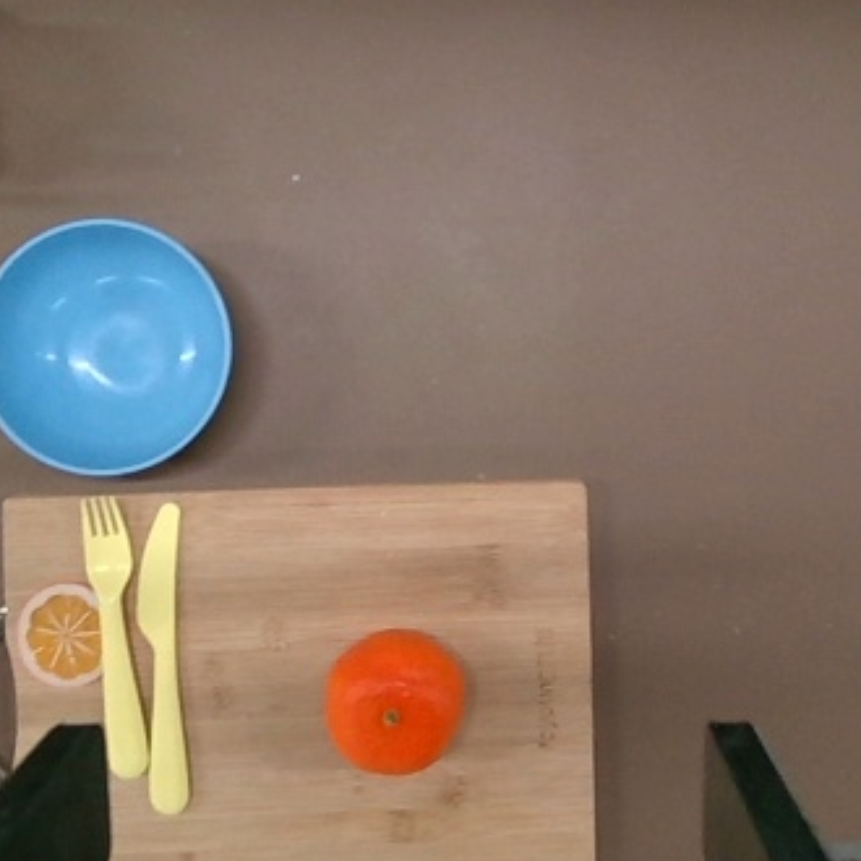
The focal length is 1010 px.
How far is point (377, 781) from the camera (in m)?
0.57
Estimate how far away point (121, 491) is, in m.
0.58
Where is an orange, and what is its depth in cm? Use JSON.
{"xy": [397, 692], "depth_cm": 51.7}
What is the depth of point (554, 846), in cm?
57.3
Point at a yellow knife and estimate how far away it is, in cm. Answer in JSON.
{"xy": [170, 781], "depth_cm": 56.1}
